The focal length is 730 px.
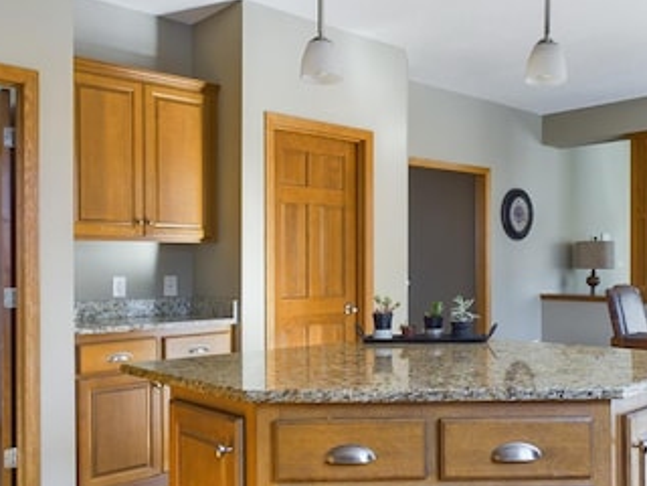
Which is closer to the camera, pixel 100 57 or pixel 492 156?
pixel 100 57

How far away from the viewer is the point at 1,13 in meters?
3.38

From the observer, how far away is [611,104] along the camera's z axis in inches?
248

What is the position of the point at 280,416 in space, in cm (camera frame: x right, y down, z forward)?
(-9, 40, 173)

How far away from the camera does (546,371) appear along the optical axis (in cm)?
188

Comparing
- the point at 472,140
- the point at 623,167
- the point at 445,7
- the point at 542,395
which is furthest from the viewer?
the point at 623,167

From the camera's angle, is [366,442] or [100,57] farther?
[100,57]

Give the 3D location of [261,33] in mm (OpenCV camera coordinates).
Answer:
(-333, -1186, 4242)

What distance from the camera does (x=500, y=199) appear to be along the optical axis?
21.1ft

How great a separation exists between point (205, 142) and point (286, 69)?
629 millimetres

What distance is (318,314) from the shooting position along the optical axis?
455 centimetres

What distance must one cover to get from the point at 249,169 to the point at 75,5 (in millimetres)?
1272

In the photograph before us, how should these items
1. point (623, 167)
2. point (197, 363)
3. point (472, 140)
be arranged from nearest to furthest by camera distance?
point (197, 363)
point (472, 140)
point (623, 167)

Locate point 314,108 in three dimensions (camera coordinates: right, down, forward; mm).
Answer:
(-40, -814, 4488)

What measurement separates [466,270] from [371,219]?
2.30m

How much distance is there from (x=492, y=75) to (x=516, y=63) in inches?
15.0

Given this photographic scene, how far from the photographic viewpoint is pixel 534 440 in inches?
66.0

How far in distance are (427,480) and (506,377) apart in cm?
32

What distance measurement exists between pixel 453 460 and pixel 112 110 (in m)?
2.91

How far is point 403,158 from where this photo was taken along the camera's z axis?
4.98 metres

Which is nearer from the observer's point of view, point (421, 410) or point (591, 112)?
point (421, 410)

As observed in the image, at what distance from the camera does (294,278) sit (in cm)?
445

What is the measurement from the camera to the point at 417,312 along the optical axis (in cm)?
719
